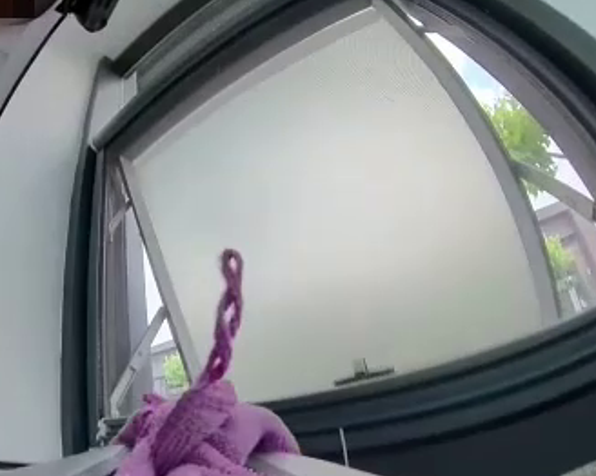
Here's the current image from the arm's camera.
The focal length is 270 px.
**Question:** What's the range from the camera to the surface at (264,247)?
1: 57.4 cm 2: 97.6 cm
**Answer:** 1

**Question:** What is the depth value of the surface at (326,360)?
1: 30.2 cm 2: 83.2 cm 3: 18.2 cm 4: 50.2 cm
**Answer:** 4

**Question:** Depth-wise, how much farther is the surface at (400,342) than the surface at (15,389)?
1: 25.3 cm 2: 75.0 cm 3: 52.2 cm 4: 36.4 cm
**Answer:** 1

**Question:** For this image, is the surface at (393,462) less than 13 cm away from the camera?
1: No 2: Yes
**Answer:** 1

**Question:** Camera distance of the surface at (119,177)?
1: 63.9 cm 2: 31.1 cm
**Answer:** 1

**Question:** Find the depth of the surface at (275,253).
1: 56.6 cm 2: 38.2 cm
**Answer:** 1

**Question:** Checking: how far is the surface at (275,253) from the surface at (400,342)?
1: 28.5 cm 2: 60.8 cm 3: 13.4 cm
**Answer:** 1

